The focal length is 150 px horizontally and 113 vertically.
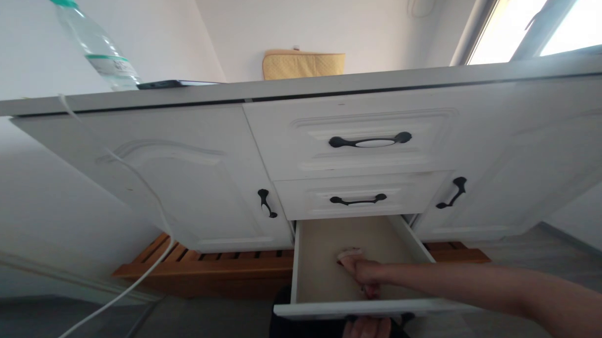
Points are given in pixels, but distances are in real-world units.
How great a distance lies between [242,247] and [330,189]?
0.526 m

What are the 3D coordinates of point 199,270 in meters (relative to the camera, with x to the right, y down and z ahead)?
(-0.402, 0.537, 0.637)

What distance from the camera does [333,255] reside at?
464 millimetres

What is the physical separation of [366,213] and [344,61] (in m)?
2.264

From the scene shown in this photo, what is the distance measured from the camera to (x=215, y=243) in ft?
1.948

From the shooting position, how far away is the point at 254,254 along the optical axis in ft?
2.141

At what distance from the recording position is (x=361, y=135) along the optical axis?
0.825ft

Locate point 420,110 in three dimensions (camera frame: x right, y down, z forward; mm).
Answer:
(184, -120, 222)

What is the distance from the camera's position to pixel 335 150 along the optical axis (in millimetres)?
271

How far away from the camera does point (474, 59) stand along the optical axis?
1.314 m

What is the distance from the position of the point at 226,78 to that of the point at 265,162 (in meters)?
2.412

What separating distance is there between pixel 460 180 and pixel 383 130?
0.279 m

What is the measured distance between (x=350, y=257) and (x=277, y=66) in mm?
2313

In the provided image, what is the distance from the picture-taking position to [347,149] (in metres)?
0.267

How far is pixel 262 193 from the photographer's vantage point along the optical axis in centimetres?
37.4

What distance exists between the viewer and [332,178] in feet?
1.083

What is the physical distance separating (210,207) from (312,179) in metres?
0.314

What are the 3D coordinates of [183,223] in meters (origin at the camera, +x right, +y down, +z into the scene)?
(-0.362, 0.225, 0.500)
